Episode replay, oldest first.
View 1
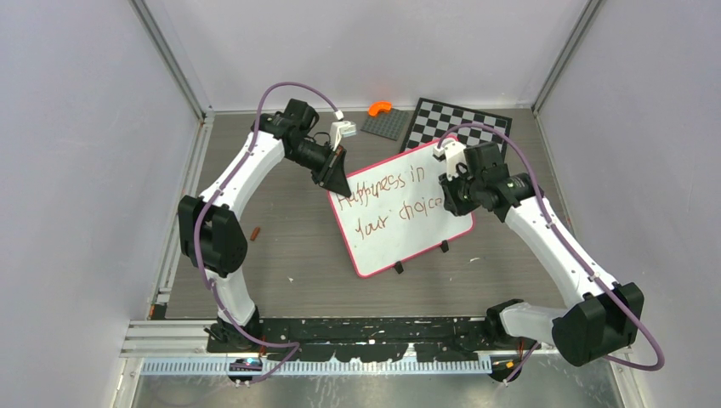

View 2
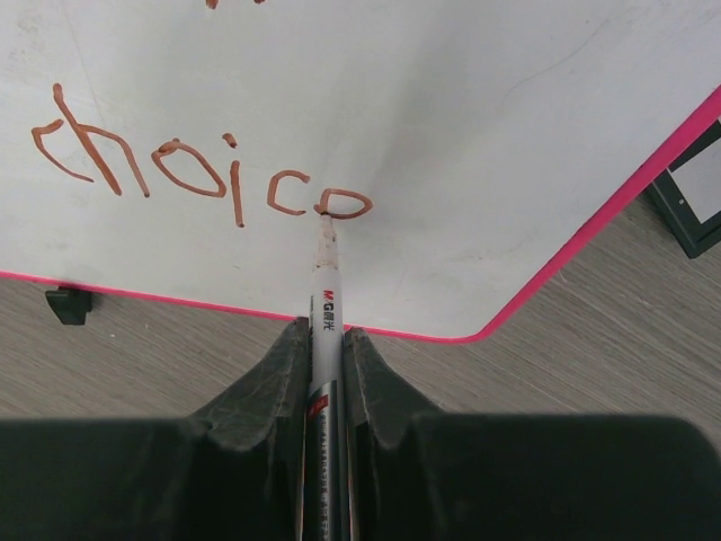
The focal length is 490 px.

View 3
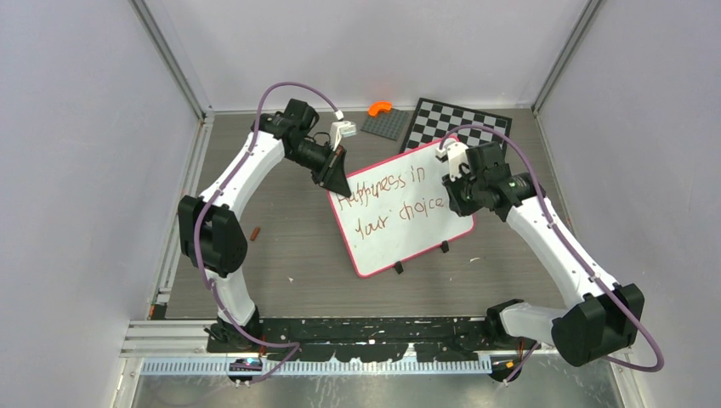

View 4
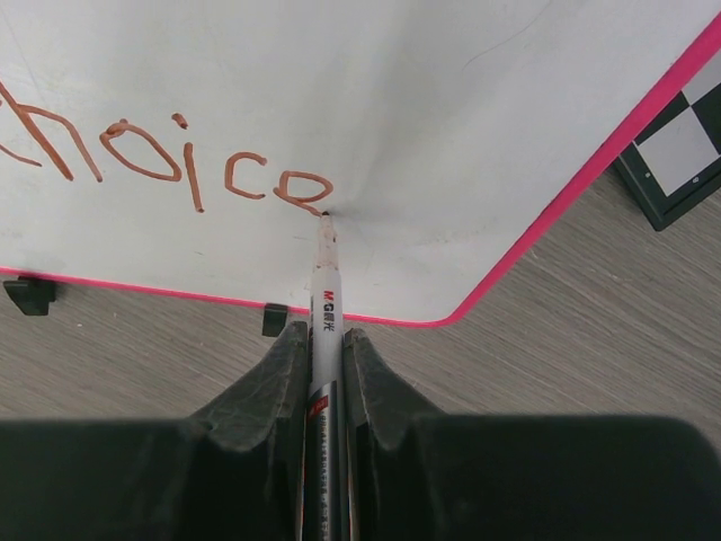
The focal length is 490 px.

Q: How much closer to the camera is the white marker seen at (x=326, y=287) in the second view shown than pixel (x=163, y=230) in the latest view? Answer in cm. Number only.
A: 6.6
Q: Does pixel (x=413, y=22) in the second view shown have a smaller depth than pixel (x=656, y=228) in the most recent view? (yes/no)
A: Yes.
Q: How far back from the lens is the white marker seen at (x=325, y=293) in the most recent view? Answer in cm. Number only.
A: 14.6
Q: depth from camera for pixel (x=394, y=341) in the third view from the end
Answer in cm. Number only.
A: 30.7
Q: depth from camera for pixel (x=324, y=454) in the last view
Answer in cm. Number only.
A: 10.3
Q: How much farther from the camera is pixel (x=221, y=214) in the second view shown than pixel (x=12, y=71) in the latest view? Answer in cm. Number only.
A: 5.8
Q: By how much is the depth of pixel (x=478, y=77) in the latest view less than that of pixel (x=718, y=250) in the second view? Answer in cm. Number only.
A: 18.2
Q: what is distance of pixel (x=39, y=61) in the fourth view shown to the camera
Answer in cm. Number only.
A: 13.4
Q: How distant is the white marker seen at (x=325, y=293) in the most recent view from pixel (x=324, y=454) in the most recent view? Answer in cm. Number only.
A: 5.4
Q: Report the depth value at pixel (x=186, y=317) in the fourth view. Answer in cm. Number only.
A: 30.2
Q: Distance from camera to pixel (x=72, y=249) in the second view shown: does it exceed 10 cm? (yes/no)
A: Yes.
